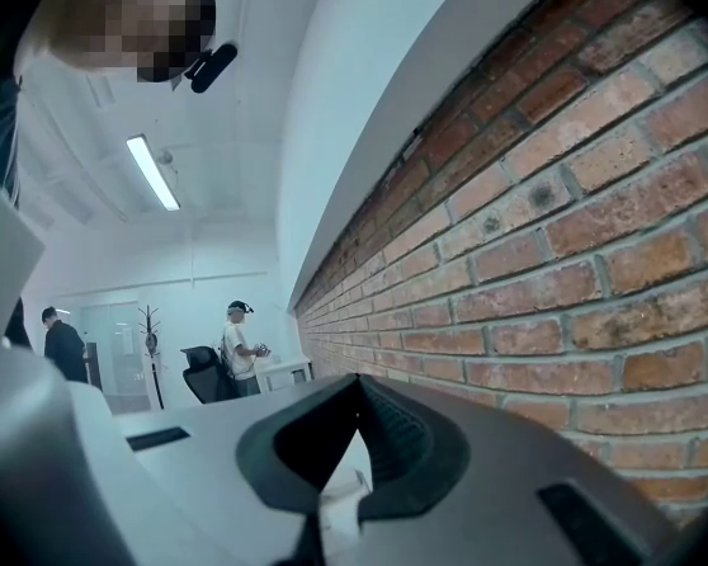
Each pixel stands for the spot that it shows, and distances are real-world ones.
* **pixel (x=305, y=155) to pixel (x=377, y=316) dist:** 75 cm.
* **pixel (x=227, y=251) depth (from camera):** 287 cm.
* **pixel (x=476, y=234) z-depth:** 28 cm.
